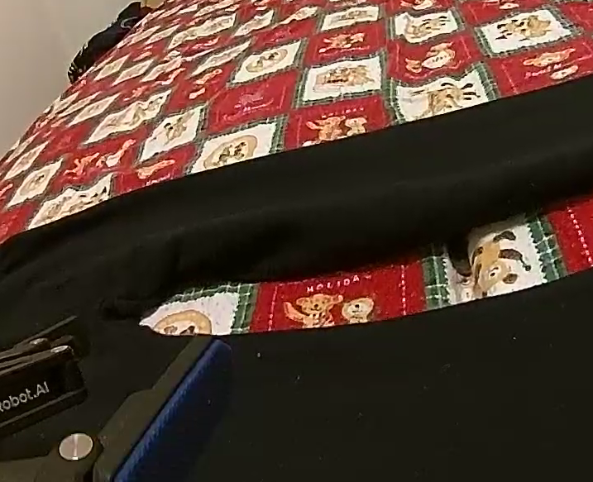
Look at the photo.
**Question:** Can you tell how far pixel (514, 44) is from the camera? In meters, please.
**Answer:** approximately 0.394 m

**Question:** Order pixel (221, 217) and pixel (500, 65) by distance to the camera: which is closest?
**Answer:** pixel (221, 217)

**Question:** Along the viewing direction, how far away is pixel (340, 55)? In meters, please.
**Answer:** approximately 0.512 m

